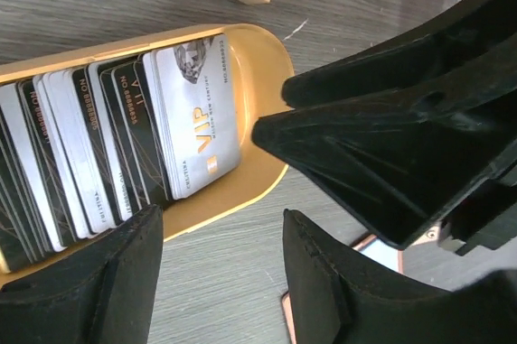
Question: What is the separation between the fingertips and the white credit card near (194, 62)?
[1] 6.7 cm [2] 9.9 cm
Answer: [2]

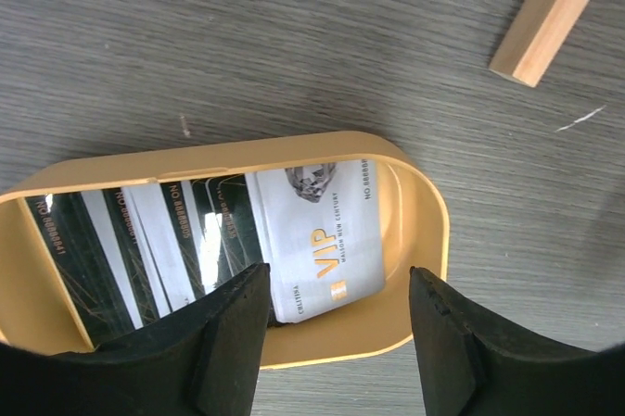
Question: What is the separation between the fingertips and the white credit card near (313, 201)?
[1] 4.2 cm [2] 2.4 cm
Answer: [1]

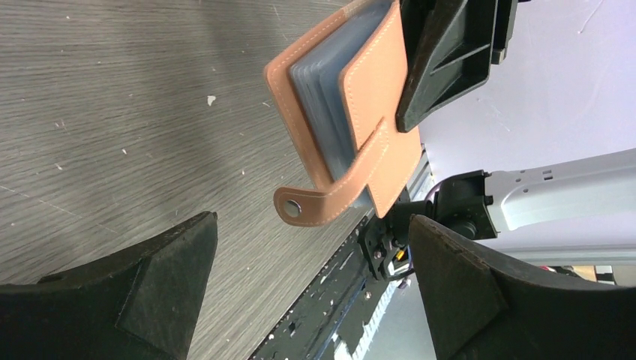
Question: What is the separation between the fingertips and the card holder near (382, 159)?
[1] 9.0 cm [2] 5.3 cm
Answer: [2]

